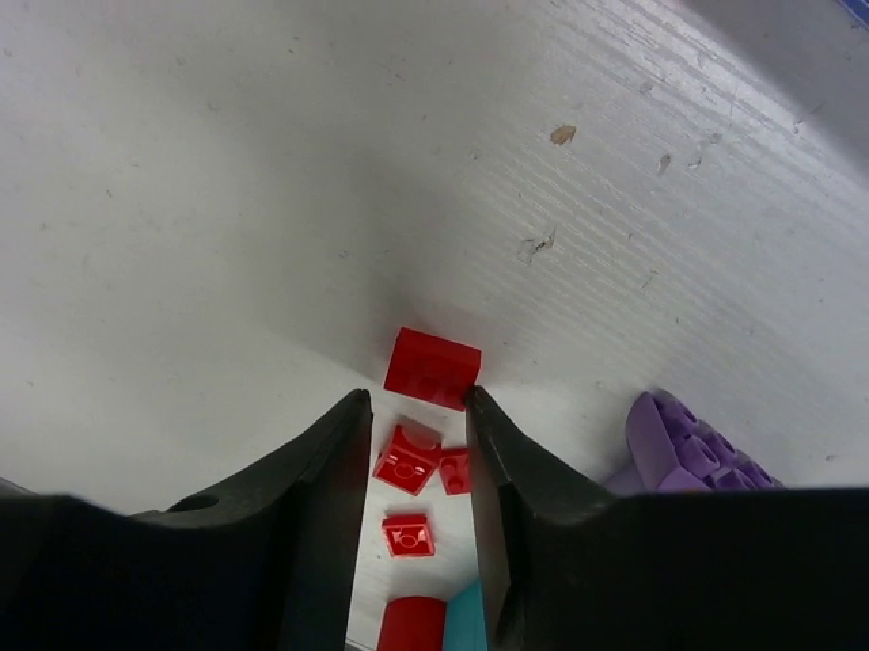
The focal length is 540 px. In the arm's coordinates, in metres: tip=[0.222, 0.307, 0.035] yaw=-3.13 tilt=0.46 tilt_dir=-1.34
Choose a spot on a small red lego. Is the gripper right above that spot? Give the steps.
Small red lego: at (432, 369)
Where the gripper would land: (419, 394)
Error right in the picture: about 0.003 m
Error up in the picture: about 0.008 m
Picture right, in the arm's axes = (cos(yaw), sin(yaw)) = (cos(-3.13), sin(-3.13)) = (-1.000, -0.012)
Picture up, in the arm's axes = (-sin(yaw), cos(yaw)) = (0.012, -1.000)
Move = error right * picture right + error up * picture up = 0.003 * (-1.000, -0.012) + 0.008 * (0.012, -1.000) = (-0.003, -0.008) m
New position = tip + move = (0.222, 0.307) + (-0.003, -0.008) = (0.219, 0.299) m
Length of the move = sqrt((-0.003)^2 + (-0.008)^2) = 0.009 m
Lined up (within 0.02 m)? 0.009 < 0.02, so yes
